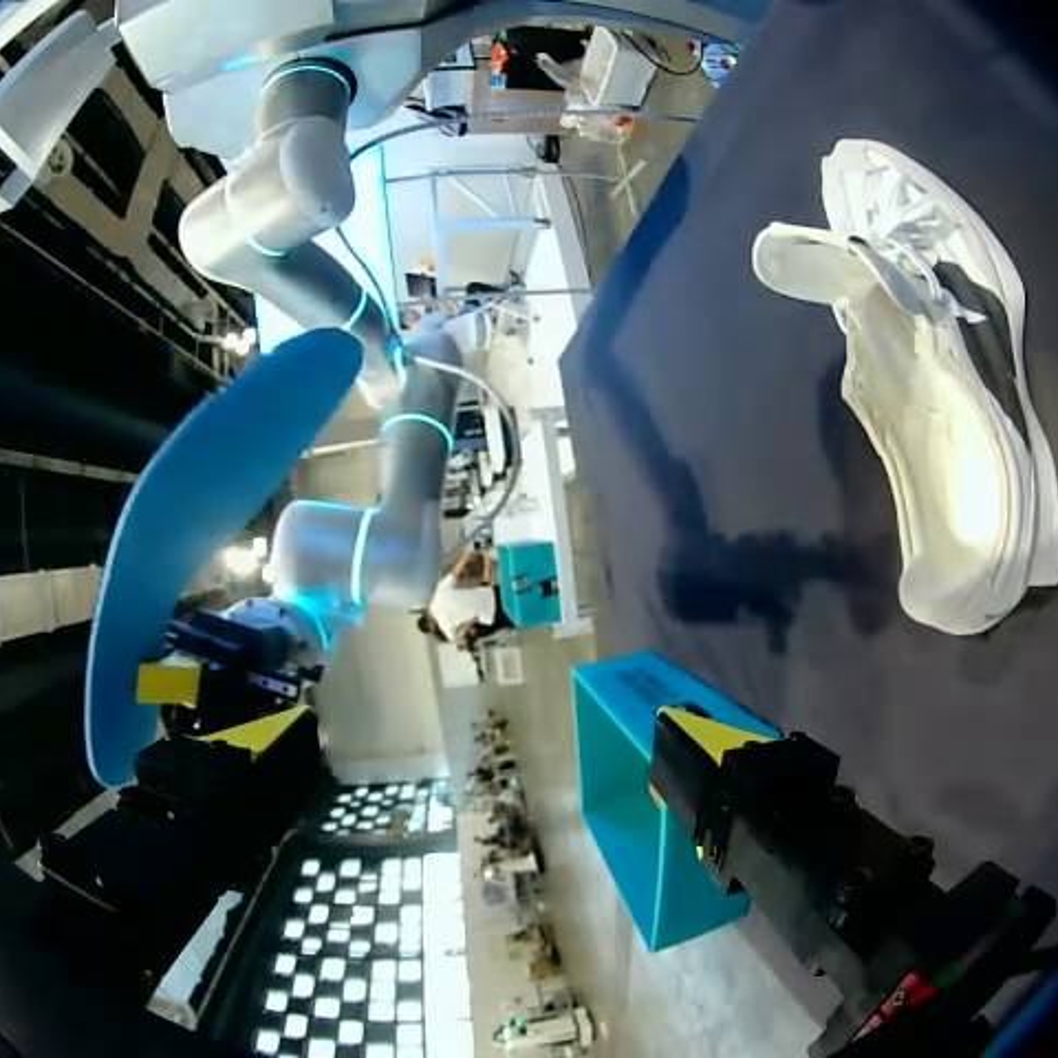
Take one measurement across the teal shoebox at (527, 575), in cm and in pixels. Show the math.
Actual size ~ 29.3 cm
Edge pixels: (524, 542), (533, 626)
Apparent size = sqrt((533 - 524)**2 + (626 - 542)**2) = 84 px
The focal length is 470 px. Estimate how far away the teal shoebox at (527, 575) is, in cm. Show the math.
Distance from the camera = focal length * actual size / apparent size = 470 * 29.3 / 84 = 163.9 cm
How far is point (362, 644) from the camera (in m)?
7.637
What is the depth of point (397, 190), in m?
2.646
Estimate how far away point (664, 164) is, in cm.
138.2
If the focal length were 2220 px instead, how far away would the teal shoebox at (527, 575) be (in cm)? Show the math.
Distance from the camera = focal length * actual size / apparent size = 2220 * 29.3 / 84 = 774.4 cm
